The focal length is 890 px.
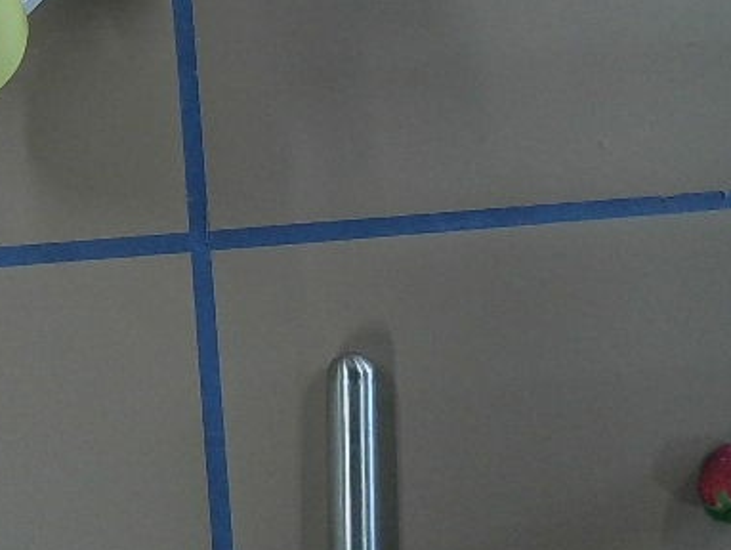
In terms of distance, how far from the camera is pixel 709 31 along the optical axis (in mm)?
466

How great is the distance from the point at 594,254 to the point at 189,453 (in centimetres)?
22.1

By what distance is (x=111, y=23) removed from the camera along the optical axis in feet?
1.387

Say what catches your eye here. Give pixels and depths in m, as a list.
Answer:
- metal muddler (354, 507): 0.424 m

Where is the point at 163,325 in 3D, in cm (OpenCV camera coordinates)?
(-9.8, 2.5, 42.5)

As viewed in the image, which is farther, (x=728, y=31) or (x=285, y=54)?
(x=728, y=31)

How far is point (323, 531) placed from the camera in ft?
1.424

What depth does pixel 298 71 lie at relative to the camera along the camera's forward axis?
436 millimetres

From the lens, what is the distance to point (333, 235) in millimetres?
437

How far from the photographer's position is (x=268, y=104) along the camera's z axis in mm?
433

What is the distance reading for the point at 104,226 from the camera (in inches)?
16.58

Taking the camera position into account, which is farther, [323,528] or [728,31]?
[728,31]

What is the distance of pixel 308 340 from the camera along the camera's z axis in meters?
0.434

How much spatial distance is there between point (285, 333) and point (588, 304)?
151 mm

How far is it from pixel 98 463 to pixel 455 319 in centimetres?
18.5

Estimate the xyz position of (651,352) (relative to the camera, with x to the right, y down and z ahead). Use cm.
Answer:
(14.0, 3.8, 45.9)

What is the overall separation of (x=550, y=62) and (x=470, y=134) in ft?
0.184
